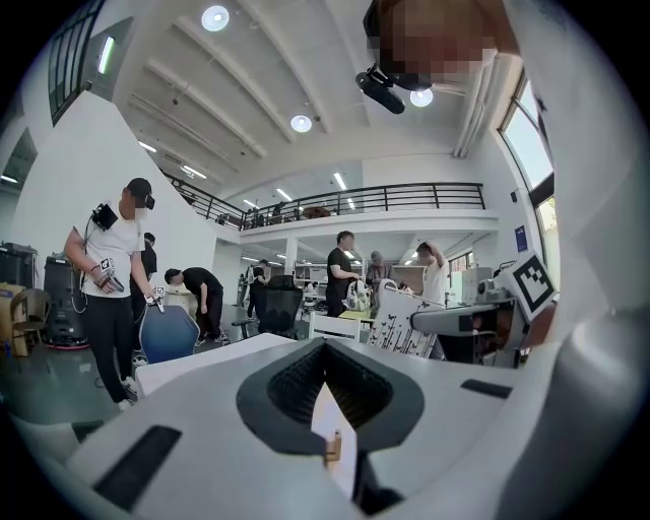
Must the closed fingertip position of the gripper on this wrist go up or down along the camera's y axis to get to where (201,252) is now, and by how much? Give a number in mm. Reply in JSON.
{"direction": "up", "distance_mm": 258}

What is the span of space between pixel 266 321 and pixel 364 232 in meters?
2.62

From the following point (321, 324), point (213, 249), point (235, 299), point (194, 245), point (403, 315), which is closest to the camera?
point (403, 315)

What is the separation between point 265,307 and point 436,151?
18.529 feet

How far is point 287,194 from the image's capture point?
21.389 feet

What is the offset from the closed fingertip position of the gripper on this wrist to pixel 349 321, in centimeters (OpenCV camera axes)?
(16.4, 33.6, 85.3)

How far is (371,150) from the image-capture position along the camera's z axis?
3.95m

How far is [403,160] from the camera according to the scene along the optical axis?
365.4cm

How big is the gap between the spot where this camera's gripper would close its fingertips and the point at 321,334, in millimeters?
1046

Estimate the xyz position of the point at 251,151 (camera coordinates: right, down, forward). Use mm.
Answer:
(-2796, -4289, 4867)

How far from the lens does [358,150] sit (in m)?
4.07

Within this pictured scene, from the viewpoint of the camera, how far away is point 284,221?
483.3cm

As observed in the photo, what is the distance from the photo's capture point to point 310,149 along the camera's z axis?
454.9 cm

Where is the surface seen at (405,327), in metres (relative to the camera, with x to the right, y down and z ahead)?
(0.111, 0.088, 0.184)

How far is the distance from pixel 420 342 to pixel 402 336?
0.03 metres

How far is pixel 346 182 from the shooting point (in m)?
5.40

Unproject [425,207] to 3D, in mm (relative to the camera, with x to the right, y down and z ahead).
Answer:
(2542, -1374, 3325)

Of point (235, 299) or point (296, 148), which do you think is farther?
point (235, 299)

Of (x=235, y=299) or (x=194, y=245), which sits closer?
(x=194, y=245)

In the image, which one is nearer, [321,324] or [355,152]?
[321,324]

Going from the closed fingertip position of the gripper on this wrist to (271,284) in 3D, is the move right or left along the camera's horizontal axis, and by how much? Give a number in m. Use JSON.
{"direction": "left", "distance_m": 0.593}

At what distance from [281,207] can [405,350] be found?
5.32 metres

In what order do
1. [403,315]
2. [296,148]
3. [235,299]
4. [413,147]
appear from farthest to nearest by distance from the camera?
[235,299] → [296,148] → [413,147] → [403,315]

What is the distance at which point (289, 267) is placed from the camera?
4070 mm

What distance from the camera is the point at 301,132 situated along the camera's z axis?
434.8 centimetres

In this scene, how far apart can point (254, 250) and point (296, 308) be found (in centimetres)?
547.7

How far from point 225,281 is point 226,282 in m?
0.06
